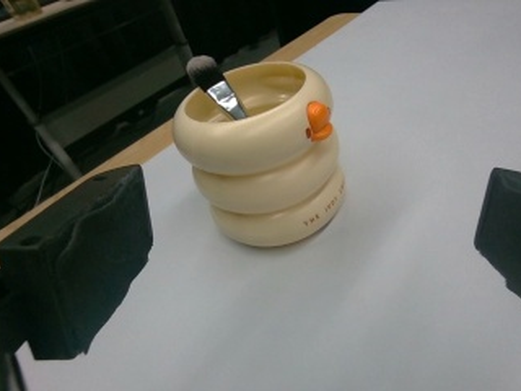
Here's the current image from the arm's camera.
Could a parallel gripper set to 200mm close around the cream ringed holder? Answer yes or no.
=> Yes
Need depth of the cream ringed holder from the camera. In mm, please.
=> ~197mm
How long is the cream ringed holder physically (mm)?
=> ~127mm
